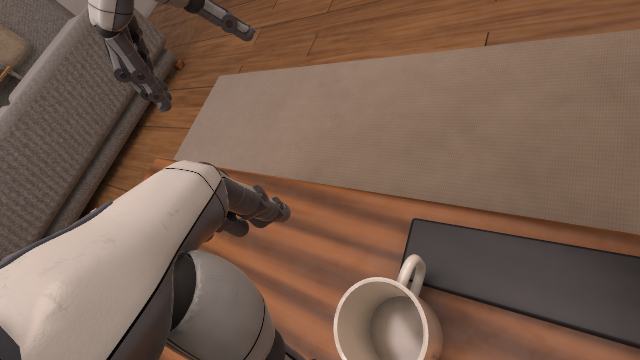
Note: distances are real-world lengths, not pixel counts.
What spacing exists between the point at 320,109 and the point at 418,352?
1.007 m

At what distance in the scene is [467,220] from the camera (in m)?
0.374

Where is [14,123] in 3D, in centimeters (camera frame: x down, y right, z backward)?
(-25.9, -140.2, -140.9)

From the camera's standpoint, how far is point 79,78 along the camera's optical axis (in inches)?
62.31

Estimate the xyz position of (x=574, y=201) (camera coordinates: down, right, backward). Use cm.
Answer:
(4.8, 56.8, -68.6)

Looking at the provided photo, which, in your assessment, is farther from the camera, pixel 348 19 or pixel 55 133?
pixel 55 133

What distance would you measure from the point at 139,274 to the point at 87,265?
0.011m

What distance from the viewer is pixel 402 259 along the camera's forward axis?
0.381 m

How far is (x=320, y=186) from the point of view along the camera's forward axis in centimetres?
50.7

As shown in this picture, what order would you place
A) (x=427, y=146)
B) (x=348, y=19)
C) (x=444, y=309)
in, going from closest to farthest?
1. (x=444, y=309)
2. (x=427, y=146)
3. (x=348, y=19)

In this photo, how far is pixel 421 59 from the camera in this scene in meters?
1.082

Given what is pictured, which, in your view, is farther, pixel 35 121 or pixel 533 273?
pixel 35 121

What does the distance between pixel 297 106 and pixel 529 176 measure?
0.869 m

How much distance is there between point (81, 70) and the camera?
1.585 m

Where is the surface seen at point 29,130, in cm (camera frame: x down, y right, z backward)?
(-23.4, -137.5, -145.3)

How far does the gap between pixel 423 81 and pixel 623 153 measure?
1.813ft

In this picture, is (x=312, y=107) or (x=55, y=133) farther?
(x=55, y=133)

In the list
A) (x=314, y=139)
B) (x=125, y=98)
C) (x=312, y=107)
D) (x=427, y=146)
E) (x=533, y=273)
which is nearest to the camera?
(x=533, y=273)

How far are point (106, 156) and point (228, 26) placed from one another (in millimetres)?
1844

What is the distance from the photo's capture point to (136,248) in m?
0.078

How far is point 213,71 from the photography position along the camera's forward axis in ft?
5.989

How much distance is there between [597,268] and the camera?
0.290 m

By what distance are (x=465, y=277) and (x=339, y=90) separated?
3.260 ft
